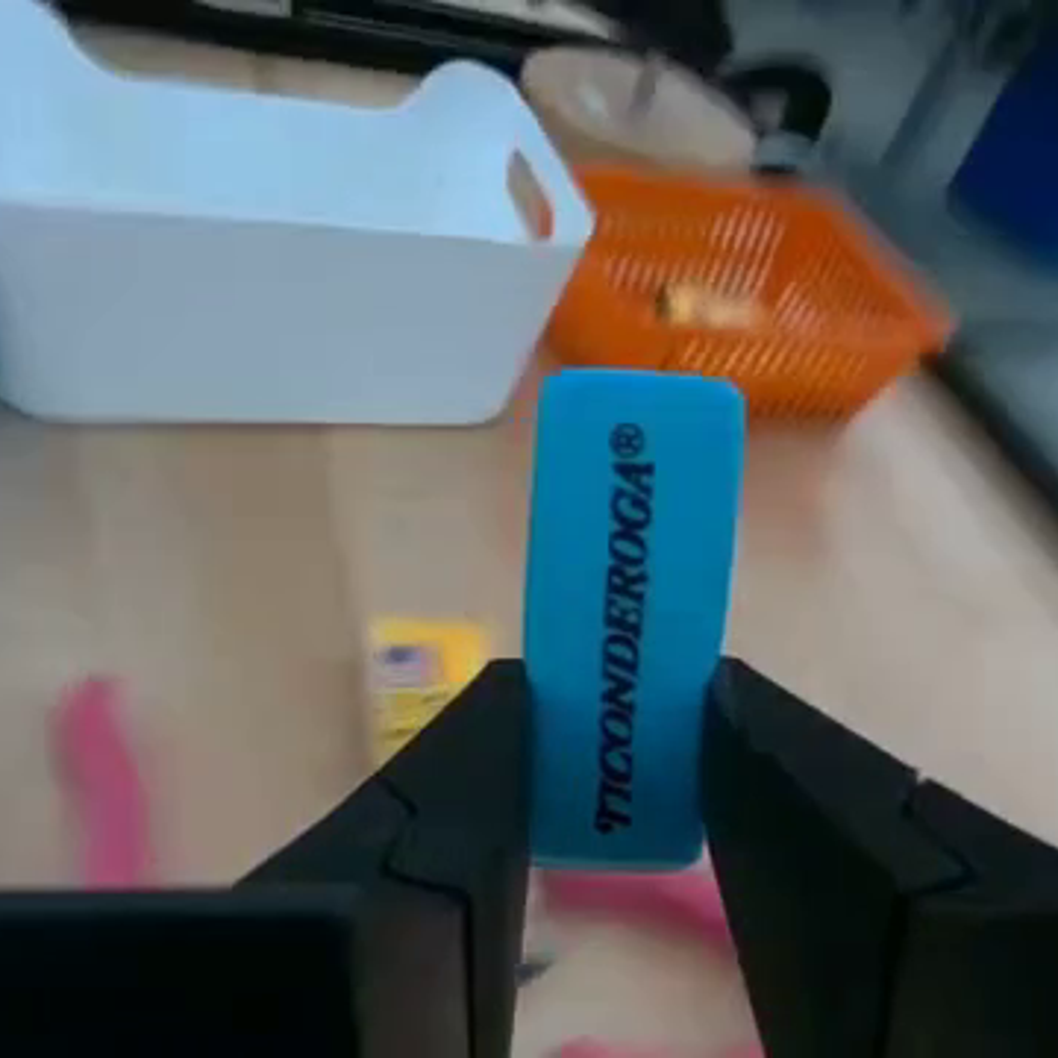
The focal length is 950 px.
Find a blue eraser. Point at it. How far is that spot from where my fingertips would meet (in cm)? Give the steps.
Where the fingertips would meet: at (612, 693), depth ~ 10.9 cm
Blue eraser: at (636, 612), depth ~ 9.6 cm
Ahead = object depth - fingertip depth = 9.6 - 10.9 = -1.3 cm
Right of the fingertips ~ 0.1 cm
Down from the fingertips ~ -1.0 cm
Total distance = sqrt(ahead**2 + right**2 + down**2) = sqrt((-1.3)**2 + 0.1**2 + (-1.0)**2) = 1.6 cm
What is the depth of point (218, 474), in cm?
30.4
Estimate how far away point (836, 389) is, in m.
0.394
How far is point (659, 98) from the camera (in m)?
0.542
